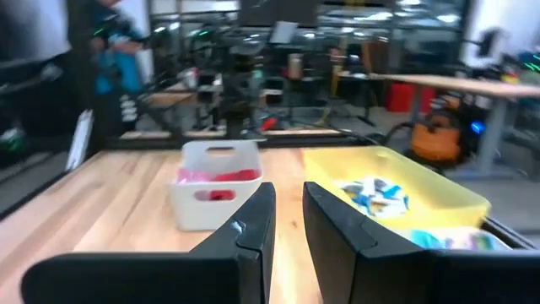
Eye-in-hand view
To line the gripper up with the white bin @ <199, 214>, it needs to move 4.3 in to the left.
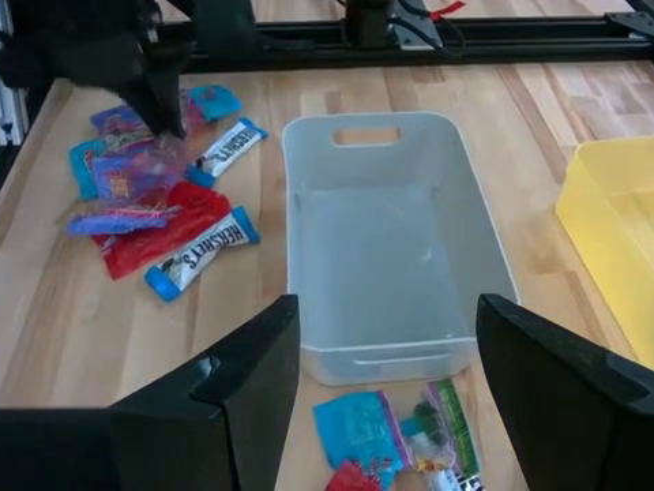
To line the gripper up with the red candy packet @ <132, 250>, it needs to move 7.6 in to the left.
